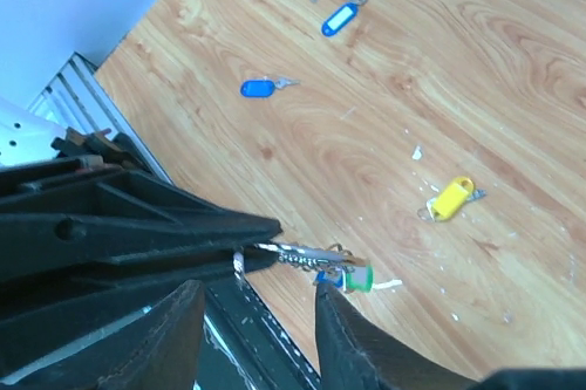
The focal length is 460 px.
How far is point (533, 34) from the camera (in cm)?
44.3
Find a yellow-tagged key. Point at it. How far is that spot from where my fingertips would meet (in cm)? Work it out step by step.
Where the fingertips would meet: at (257, 293), depth ≈ 14.9 cm
Yellow-tagged key: at (460, 190), depth ≈ 43.6 cm
Forward = object depth - fingertip depth = 43.6 - 14.9 = 28.7 cm
Right of the fingertips ≈ 18.1 cm
Down from the fingertips ≈ -6.1 cm
Straight-line distance = √(forward² + right² + down²) = √(28.7² + 18.1² + (-6.1)²) = 34.5 cm
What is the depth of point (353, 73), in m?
0.519
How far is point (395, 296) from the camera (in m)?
0.445
